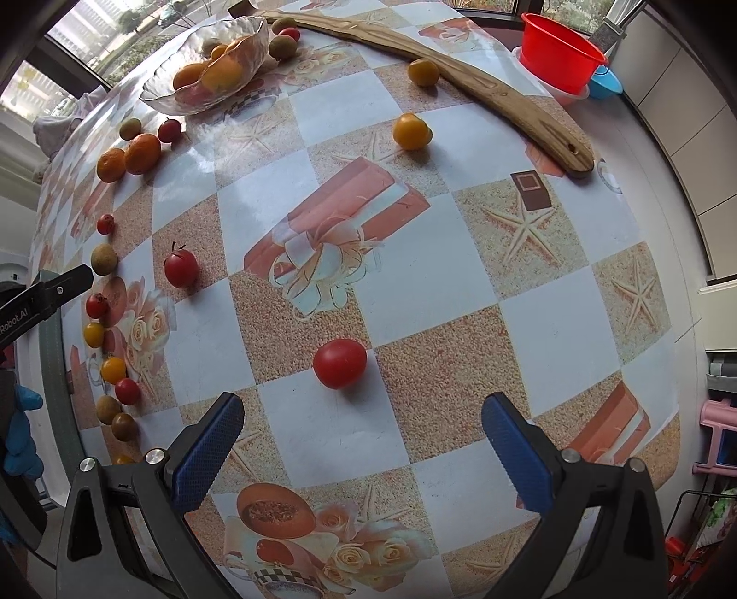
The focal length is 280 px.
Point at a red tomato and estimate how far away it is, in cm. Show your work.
Position in the image: (339, 362)
Edges: (316, 375), (365, 350)
Apparent span = √((365 − 316)² + (375 − 350)²) = 55 px
Actual span ≈ 2.4 cm
Depth = focal length × actual span ÷ apparent span = 280 × 2.4 ÷ 55 = 12.2 cm
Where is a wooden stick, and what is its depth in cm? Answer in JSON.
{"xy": [492, 92], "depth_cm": 12.8}
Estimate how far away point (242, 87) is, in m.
0.171
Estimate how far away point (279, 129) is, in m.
0.158
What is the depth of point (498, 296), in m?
0.129
